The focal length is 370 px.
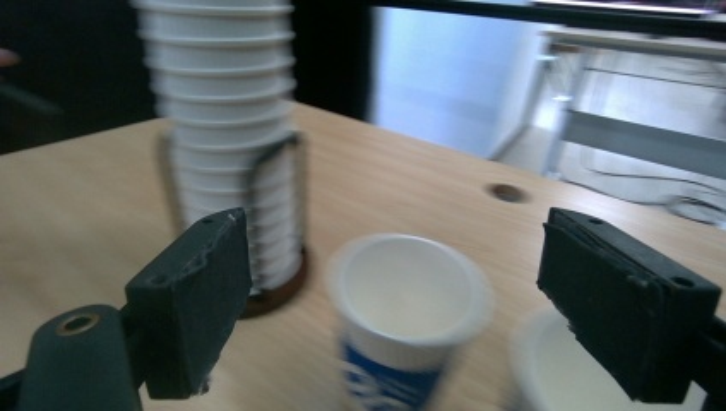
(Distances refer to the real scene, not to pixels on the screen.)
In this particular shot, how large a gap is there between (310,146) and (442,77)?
148.2 cm

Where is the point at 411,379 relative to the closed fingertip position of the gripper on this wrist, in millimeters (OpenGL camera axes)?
(15, -79, -69)

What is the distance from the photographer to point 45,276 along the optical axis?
30.6 cm

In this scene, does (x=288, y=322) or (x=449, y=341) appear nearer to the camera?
(x=449, y=341)

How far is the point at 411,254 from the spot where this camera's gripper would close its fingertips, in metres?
0.116

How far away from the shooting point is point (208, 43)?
0.643 feet

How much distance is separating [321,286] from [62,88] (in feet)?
3.997

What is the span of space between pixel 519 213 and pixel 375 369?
1.027ft

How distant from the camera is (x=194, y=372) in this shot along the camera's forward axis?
2.69 inches

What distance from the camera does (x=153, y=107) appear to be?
51.20 inches

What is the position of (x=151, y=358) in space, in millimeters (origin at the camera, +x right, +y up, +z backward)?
(-37, -27, -65)

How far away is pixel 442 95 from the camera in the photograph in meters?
1.888

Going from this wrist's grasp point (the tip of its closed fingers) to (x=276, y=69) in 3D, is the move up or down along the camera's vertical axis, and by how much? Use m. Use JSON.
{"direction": "up", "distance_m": 0.087}

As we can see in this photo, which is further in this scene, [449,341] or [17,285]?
[17,285]

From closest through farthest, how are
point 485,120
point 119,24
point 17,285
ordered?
point 17,285 → point 119,24 → point 485,120

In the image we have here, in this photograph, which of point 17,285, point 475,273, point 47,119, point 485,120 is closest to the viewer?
point 475,273

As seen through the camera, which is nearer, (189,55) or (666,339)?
(666,339)

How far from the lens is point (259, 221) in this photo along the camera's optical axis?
0.837ft

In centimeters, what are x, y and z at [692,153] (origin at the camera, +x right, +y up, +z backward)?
(135.7, 21.2, -151.8)

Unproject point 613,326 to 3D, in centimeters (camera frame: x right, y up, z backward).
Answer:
(5.0, -2.4, -7.3)

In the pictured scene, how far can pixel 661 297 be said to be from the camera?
62mm

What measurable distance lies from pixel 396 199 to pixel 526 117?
2.176 metres

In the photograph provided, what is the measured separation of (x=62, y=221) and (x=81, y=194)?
0.186 ft

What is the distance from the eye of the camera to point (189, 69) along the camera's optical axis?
20.4cm

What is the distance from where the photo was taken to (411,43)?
1.863 m

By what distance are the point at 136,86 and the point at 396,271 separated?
1350 mm

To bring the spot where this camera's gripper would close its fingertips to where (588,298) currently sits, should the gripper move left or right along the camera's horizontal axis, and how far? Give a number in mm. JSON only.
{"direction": "right", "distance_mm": 40}
